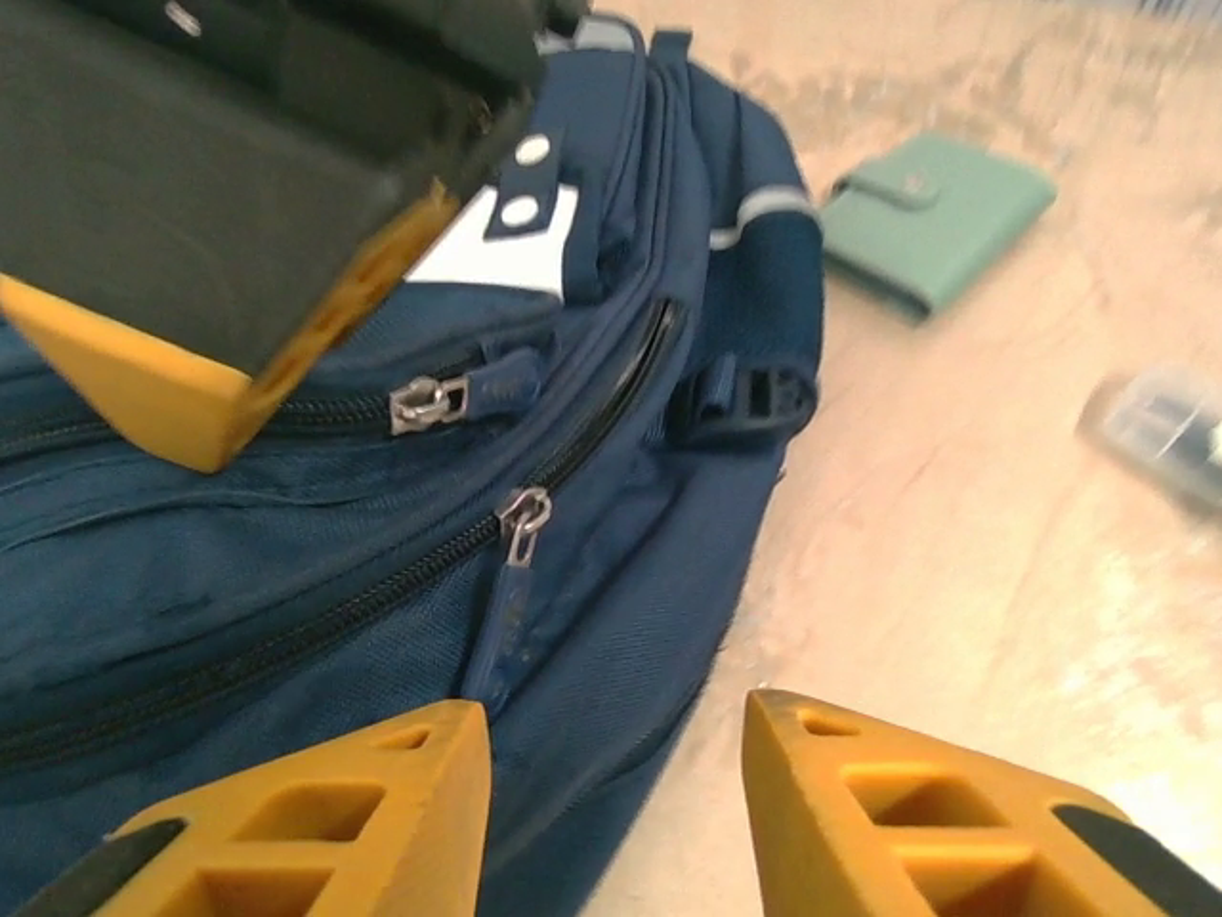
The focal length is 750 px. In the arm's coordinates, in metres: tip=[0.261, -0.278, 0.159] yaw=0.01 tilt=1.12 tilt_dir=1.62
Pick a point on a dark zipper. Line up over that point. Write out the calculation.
Dark zipper: at (176, 692)
Where the gripper would land: (641, 889)
Offset right in the picture ≈ -0.074 m
Offset up in the picture ≈ 0.013 m
Picture right, in the arm's axes = (cos(yaw), sin(yaw)) = (cos(0.01), sin(0.01)) = (1.000, 0.010)
Picture up, in the arm's axes = (-sin(yaw), cos(yaw)) = (-0.010, 1.000)
Move = offset right × picture right + offset up × picture up = -0.074 × (1.000, 0.010) + 0.013 × (-0.010, 1.000) = (-0.074, 0.012) m
New position = tip + move = (0.261, -0.278) + (-0.074, 0.012) = (0.187, -0.266) m
Distance to move = √((-0.074)² + 0.012²) = 0.075 m
Already lined up (within 0.02 m)? 0.075 ≥ 0.02, so no
